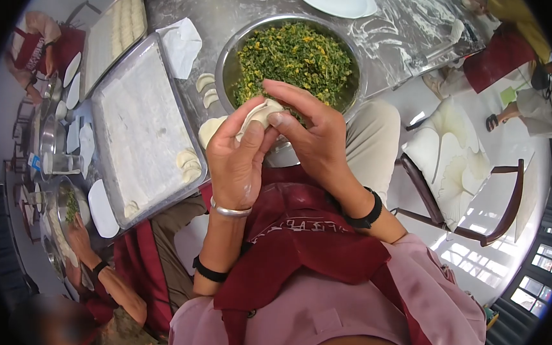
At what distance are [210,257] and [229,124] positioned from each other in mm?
186

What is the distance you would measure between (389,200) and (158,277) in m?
1.140

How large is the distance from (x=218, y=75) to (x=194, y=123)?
0.454 ft

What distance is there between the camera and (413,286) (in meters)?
0.148

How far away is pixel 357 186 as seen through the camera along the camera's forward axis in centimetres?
24.1

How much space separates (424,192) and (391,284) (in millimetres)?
554

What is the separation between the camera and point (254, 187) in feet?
0.829

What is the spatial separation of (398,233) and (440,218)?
0.540 meters

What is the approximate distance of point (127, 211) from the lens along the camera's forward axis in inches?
17.06

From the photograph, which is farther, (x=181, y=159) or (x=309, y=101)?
(x=181, y=159)

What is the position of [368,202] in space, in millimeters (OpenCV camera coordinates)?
(123, 40, 243)

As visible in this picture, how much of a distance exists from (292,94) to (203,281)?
0.948 ft

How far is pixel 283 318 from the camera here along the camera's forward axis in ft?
0.511

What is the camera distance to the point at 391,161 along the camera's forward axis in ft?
1.342

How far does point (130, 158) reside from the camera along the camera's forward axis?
44.6cm

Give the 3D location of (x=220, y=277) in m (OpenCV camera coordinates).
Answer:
(-0.083, 0.157, 0.258)

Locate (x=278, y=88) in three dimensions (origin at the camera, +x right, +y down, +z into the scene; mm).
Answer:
(2, -93, 207)

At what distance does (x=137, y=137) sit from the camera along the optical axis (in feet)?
1.461

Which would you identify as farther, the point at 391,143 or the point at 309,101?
the point at 391,143

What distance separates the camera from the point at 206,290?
0.256m
